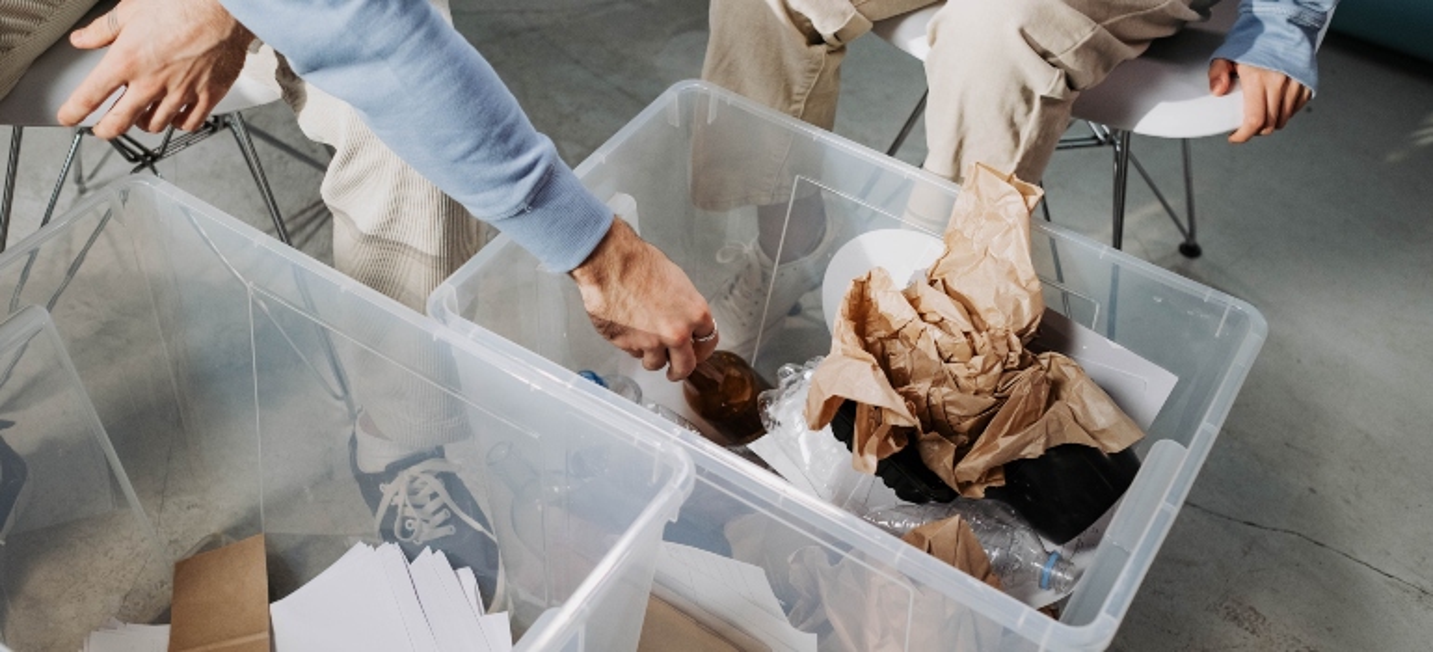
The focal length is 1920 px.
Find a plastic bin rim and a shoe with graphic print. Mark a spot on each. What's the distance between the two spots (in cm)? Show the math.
Plastic bin rim: at (830, 513), depth ≈ 184.5 cm
Shoe with graphic print: at (434, 516), depth ≈ 220.1 cm
Offset in the image plane ≈ 43.4 cm
Depth offset = 220.1 - 184.5 = 35.6 cm
Total distance = sqrt(offset in the image plane^2 + depth offset^2) = sqrt(43.4^2 + 35.6^2) = 56.1 cm
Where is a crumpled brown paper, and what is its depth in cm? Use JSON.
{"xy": [963, 354], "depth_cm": 203.1}
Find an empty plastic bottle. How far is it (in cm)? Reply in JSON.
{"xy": [994, 541], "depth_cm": 208.3}
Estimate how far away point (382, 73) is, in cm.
179.9
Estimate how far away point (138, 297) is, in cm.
216.0
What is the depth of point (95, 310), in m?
2.071
